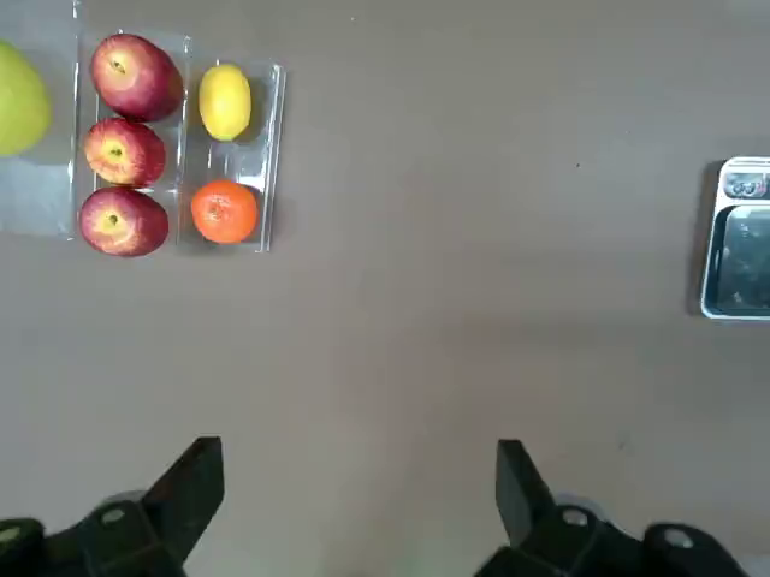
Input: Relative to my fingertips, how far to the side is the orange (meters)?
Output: 0.183 metres to the left.
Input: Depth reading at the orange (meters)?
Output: Around 0.532 metres.
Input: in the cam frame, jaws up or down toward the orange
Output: Up.
